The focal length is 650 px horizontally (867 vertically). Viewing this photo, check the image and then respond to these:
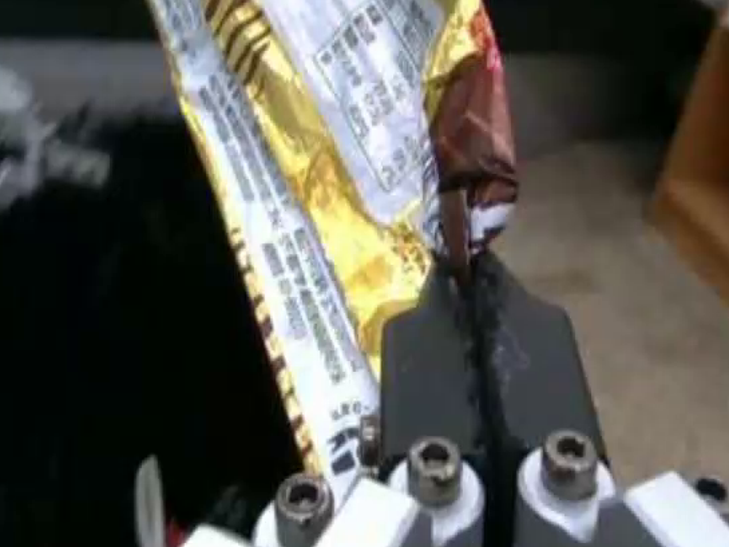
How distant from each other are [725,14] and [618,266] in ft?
1.065

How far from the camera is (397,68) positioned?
16.0 centimetres

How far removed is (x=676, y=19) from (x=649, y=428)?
568mm

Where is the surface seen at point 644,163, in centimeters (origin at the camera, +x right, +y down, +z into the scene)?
(54.1, -15.8, 122.7)

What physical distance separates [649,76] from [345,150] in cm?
129.5

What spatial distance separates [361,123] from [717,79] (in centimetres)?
101.5

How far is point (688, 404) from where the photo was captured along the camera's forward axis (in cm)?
79.8

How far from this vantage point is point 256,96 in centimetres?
17.7

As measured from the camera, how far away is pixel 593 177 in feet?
3.779

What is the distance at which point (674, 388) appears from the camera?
81.6 cm

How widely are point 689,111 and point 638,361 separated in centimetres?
35.9

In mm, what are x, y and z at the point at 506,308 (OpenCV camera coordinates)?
(28, 5, 128)

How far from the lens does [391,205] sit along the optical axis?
157 mm

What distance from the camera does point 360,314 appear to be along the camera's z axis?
152 mm

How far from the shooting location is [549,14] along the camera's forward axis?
95.4cm

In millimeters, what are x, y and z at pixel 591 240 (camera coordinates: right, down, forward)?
(361, -39, 1010)

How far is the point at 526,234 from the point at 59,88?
0.643 m

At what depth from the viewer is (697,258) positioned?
101.5 cm
